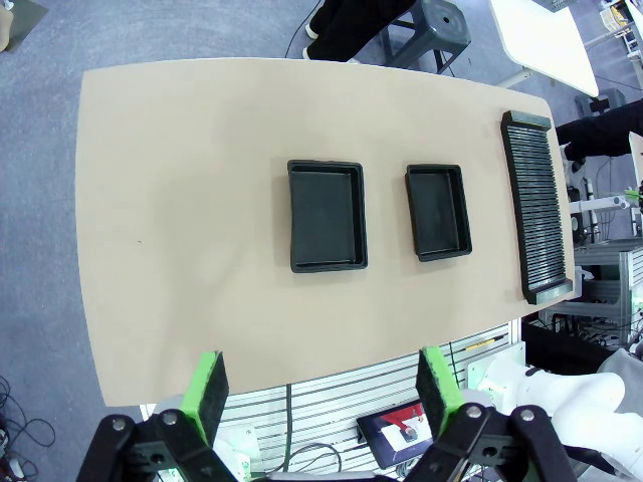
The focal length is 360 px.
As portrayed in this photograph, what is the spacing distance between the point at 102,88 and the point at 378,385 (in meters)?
0.863

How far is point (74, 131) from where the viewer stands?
1212 millimetres

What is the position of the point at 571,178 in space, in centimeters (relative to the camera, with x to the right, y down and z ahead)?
(191.4, -51.7, 227.7)

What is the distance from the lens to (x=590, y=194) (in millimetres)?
2258

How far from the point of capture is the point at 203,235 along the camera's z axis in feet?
1.881

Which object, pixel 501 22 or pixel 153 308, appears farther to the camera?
pixel 501 22

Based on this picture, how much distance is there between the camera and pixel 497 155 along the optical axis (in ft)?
2.600

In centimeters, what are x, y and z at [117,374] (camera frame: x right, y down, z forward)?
(-34.4, 21.6, 51.4)

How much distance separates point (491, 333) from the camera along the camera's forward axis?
93.3 cm

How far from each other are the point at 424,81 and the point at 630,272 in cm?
150.9

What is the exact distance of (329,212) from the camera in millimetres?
645

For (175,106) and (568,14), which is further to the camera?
(568,14)

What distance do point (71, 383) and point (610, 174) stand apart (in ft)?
13.532

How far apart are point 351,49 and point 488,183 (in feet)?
2.968

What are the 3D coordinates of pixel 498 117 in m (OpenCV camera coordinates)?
(0.449, -0.323, 0.802)

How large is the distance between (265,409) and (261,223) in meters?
0.417

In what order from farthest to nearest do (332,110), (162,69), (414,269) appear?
(414,269) → (332,110) → (162,69)

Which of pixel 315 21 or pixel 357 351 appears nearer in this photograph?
pixel 357 351

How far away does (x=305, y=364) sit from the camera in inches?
24.49

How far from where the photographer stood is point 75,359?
1195mm

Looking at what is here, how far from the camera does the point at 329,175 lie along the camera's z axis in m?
0.647

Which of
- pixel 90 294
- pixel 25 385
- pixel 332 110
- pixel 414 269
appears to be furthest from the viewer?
pixel 25 385

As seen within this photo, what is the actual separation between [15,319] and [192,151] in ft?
4.231
